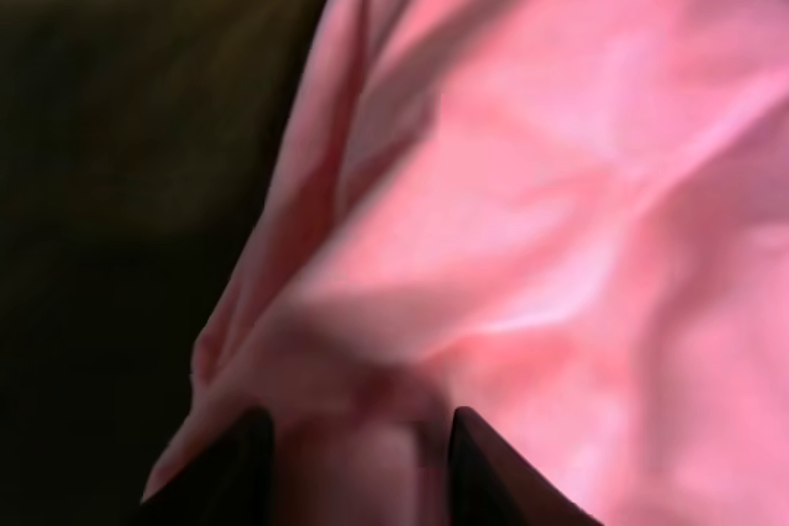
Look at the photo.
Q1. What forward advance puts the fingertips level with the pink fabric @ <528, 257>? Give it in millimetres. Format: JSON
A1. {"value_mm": 44}

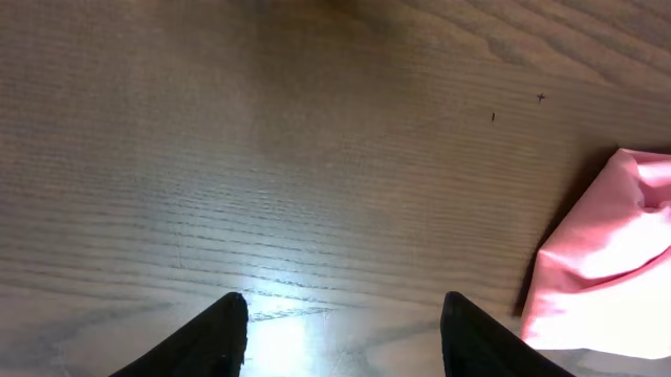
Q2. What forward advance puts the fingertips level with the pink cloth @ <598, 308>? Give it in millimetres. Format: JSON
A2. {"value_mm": 118}

